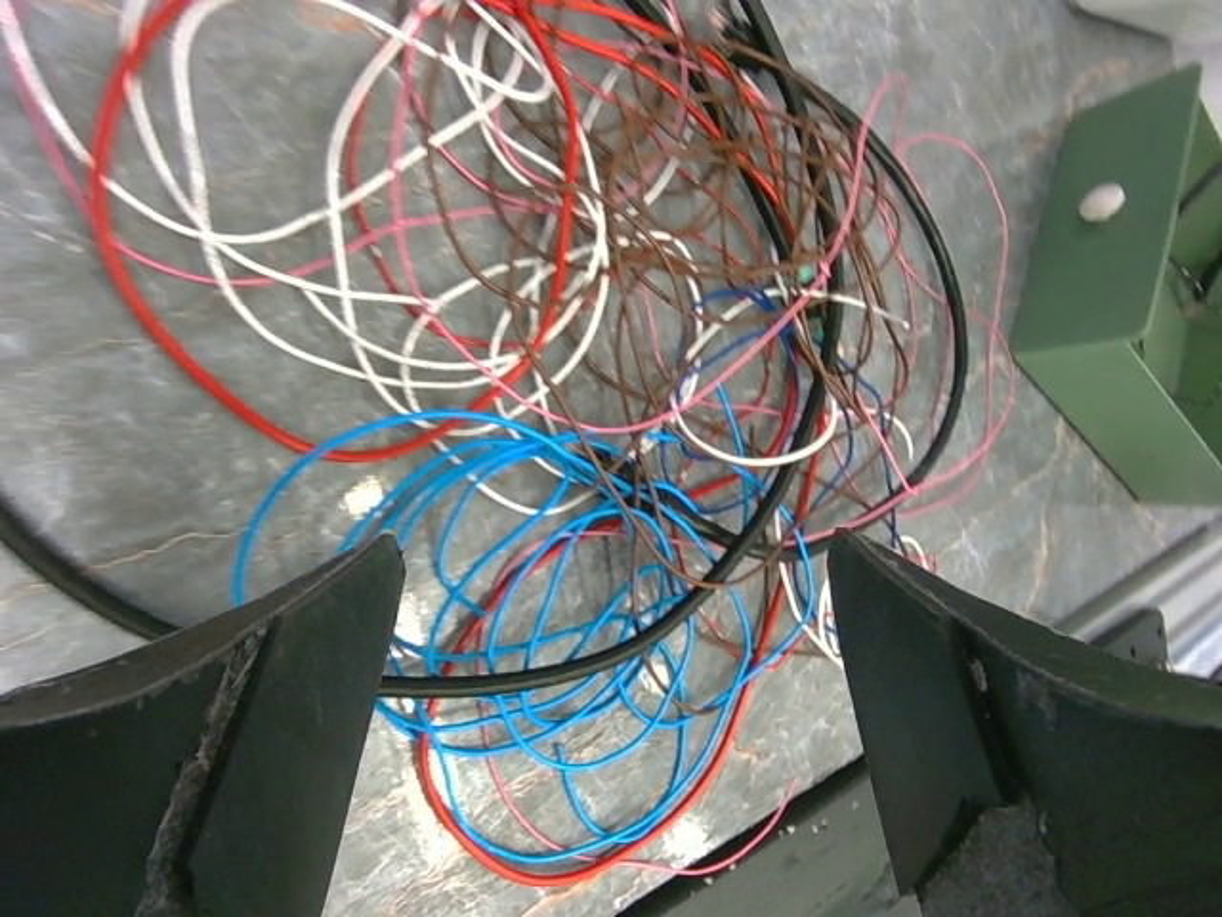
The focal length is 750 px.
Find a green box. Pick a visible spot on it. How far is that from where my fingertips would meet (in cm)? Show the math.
Where the fingertips would meet: at (613, 555), depth ≈ 14.9 cm
Green box: at (1114, 339), depth ≈ 36.2 cm
Ahead = object depth − fingertip depth = 36.2 − 14.9 = 21.3 cm
Right of the fingertips ≈ 24.2 cm
Down from the fingertips ≈ -7.8 cm
Distance = √(ahead² + right² + down²) = √(21.3² + 24.2² + (-7.8)²) = 33.2 cm
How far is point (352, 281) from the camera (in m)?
0.212
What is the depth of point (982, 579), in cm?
38.7
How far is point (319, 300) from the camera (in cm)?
20.4
